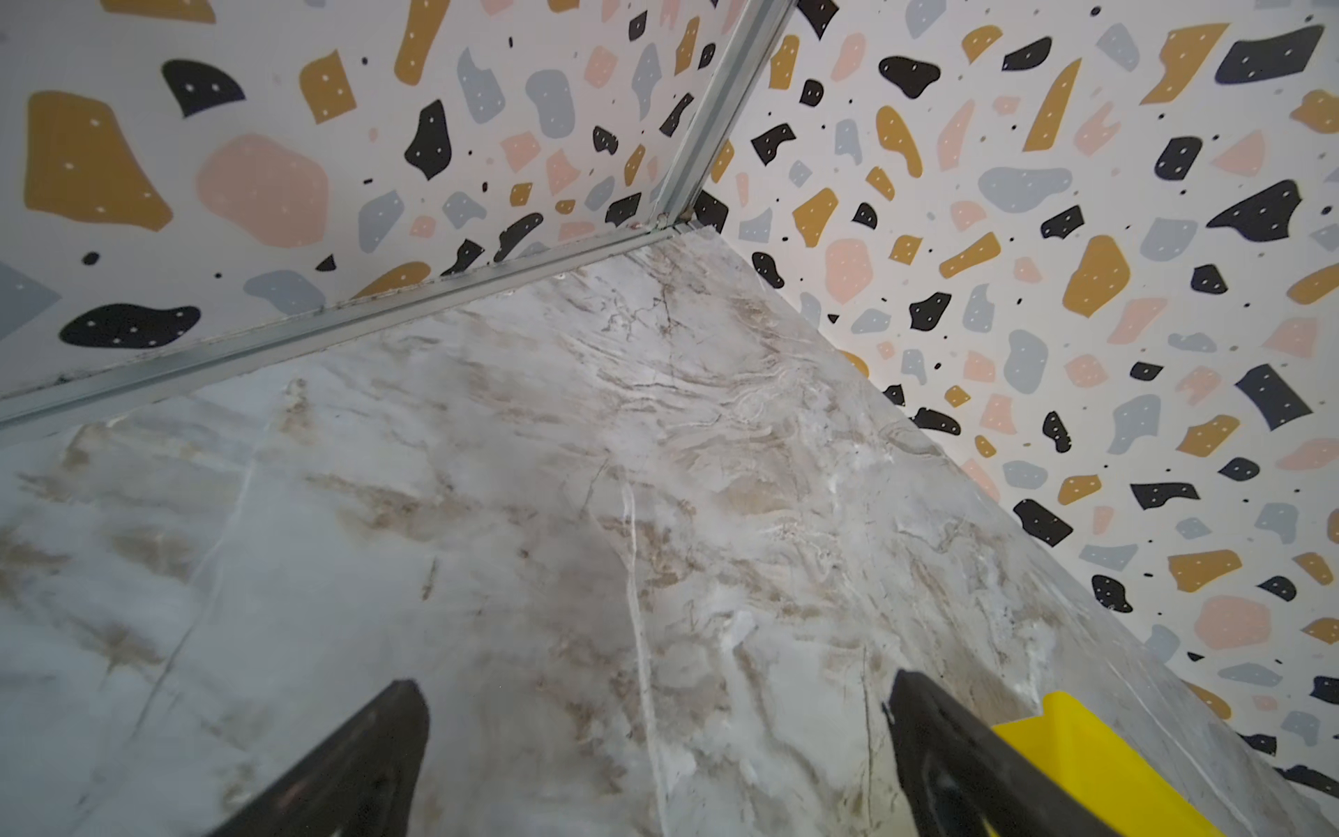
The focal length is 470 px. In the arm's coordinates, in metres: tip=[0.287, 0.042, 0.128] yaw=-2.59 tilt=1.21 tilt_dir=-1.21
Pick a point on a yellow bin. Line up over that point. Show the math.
Yellow bin: at (1067, 742)
Where the gripper would land: (510, 779)
Error right in the picture ≈ 0.239 m
Error up in the picture ≈ 0.015 m
Picture right, in the arm's axes = (cos(yaw), sin(yaw)) = (cos(-2.59), sin(-2.59)) = (-0.852, -0.524)
Picture up, in the arm's axes = (-sin(yaw), cos(yaw)) = (0.524, -0.852)
Move = error right · picture right + error up · picture up = 0.239 · (-0.852, -0.524) + 0.015 · (0.524, -0.852) = (-0.196, -0.138) m
Target = tip + move = (0.287, 0.042) + (-0.196, -0.138) = (0.091, -0.096) m
Length of the move = √((-0.196)² + (-0.138)²) = 0.240 m
Lined up to begin with (within 0.02 m)? 0.240 ≥ 0.02, so no
